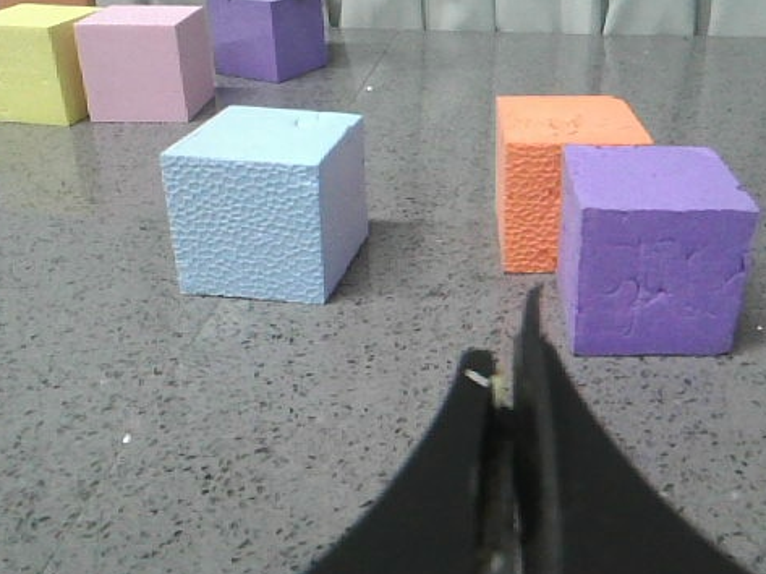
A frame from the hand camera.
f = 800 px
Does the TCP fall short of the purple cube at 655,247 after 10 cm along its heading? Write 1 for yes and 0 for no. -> 1
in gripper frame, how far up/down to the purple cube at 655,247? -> down by 4.1 cm
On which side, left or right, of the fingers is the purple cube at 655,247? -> right
